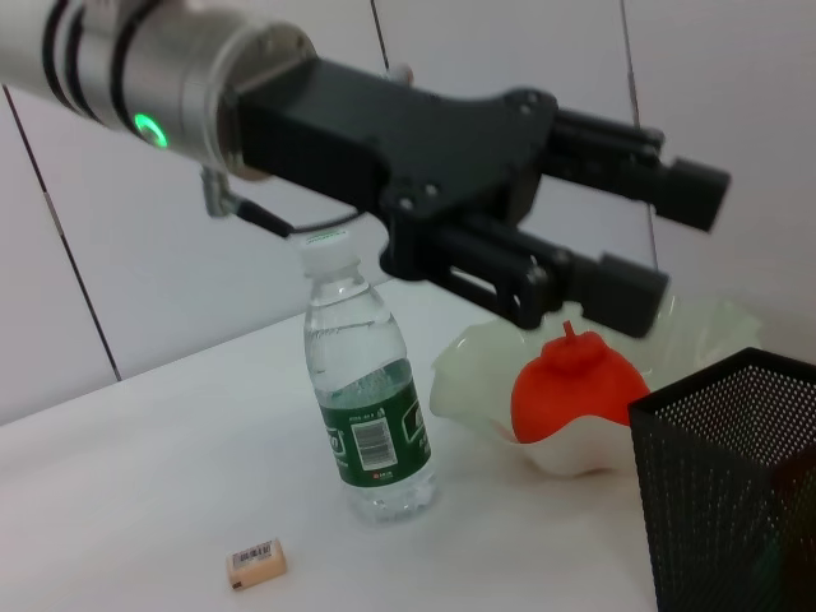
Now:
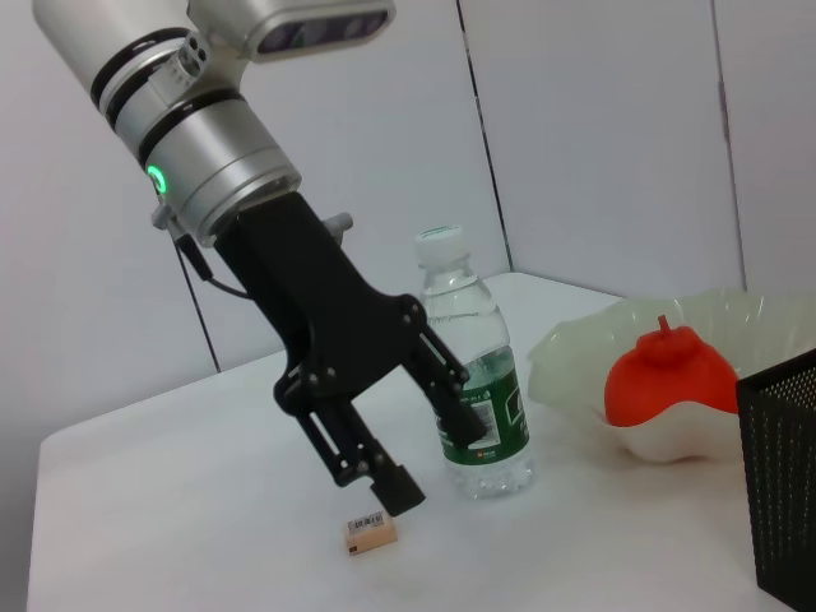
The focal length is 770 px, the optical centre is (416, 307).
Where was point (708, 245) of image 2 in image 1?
[620, 241]
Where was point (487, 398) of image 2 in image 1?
[381, 416]
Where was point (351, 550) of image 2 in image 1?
[235, 586]
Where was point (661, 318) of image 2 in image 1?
[565, 324]
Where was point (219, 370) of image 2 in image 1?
[120, 378]
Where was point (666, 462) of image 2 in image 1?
[572, 475]
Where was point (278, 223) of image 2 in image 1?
moved
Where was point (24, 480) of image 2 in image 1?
out of view
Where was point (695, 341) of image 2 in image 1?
[601, 347]
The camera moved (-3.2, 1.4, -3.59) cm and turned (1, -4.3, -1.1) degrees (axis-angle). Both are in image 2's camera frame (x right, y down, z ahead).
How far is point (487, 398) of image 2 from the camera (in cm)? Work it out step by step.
Same point in image 1: (381, 416)
Lens distortion: small
With the camera's turn undone = (381, 416) rotated by (-1, 4.3, 1.1) degrees = (437, 430)
Parallax in x = 437 - 487 = -50 px
Pixels from centre = 437 - 416 = 21 px
Depth = (focal length × move right - pixels from centre × move ahead) / parallax = (770 × (-3.2) - 21 × (-3.59)) / (-50) = (-2464 - (-75.39)) / (-50) = -2388.61 / (-50) = 47.8 cm
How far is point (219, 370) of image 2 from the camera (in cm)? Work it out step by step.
Same point in image 1: (120, 378)
Lens distortion: small
With the camera's turn undone = (120, 378) rotated by (-1, 4.3, 1.1) degrees = (183, 385)
Parallax in x = 183 - 219 = -36 px
Pixels from centre = 183 - 416 = -233 px
Depth = (focal length × move right - pixels from centre × move ahead) / parallax = (770 × (-3.2) - (-233) × (-3.59)) / (-36) = (-2464 - 836.47) / (-36) = -3300.47 / (-36) = 91.7 cm
